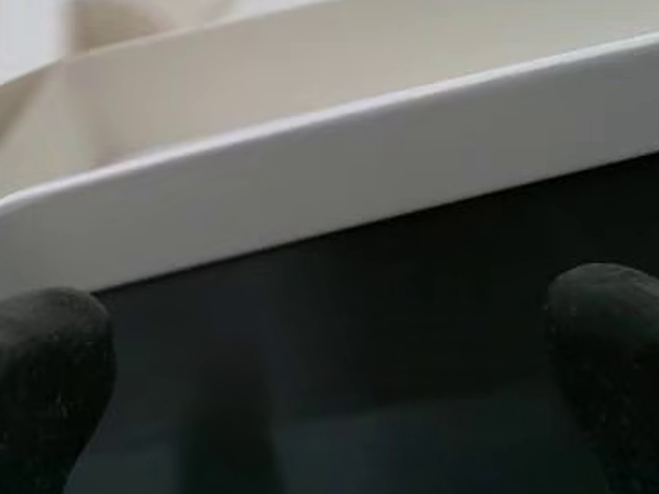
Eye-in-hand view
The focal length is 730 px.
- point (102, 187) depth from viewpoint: 13.2 cm
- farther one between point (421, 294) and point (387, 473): point (421, 294)
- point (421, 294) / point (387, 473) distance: 4.1 cm
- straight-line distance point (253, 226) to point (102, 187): 3.3 cm
